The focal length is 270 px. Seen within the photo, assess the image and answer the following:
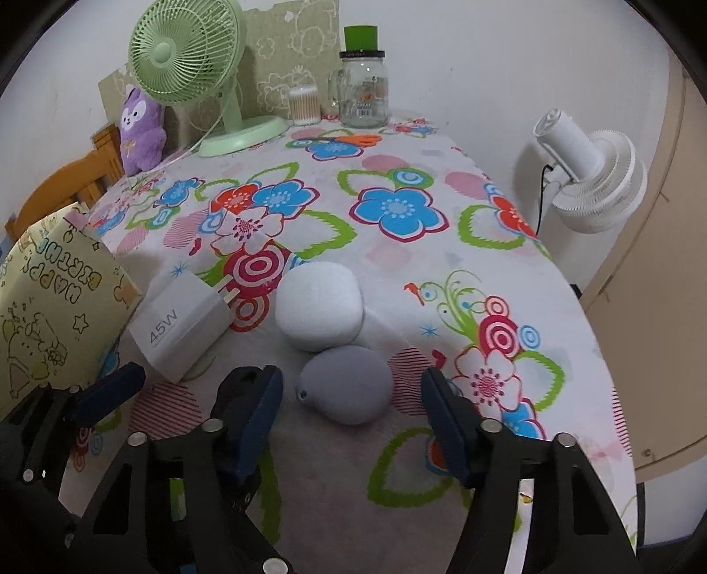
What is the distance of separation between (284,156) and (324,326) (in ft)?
0.944

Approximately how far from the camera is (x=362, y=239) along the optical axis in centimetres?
19.4

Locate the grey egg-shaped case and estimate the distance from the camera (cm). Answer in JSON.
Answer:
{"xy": [349, 382], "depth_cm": 11.5}

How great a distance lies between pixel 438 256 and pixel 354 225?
0.225 ft

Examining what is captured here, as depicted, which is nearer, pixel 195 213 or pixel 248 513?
pixel 248 513

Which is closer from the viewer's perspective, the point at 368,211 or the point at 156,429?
the point at 156,429

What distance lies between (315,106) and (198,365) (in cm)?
47.4

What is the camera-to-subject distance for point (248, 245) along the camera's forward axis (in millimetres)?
199

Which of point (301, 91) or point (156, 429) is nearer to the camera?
point (156, 429)

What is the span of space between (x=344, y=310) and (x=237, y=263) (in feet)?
0.328

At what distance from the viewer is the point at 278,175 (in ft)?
0.909

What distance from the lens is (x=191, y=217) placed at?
23.7 cm

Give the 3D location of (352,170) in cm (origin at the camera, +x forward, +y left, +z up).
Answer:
(27.1, -0.2, 14.3)

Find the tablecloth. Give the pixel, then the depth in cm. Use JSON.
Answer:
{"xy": [442, 265], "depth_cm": 17.5}

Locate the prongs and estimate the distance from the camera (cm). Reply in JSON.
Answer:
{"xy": [230, 294], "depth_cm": 16.8}

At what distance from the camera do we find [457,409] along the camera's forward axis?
0.080 metres

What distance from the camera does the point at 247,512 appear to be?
88 millimetres

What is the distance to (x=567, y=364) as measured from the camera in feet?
0.401

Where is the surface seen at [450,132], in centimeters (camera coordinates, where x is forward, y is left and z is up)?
(50.1, -22.7, 38.7)

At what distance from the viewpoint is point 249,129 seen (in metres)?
0.375
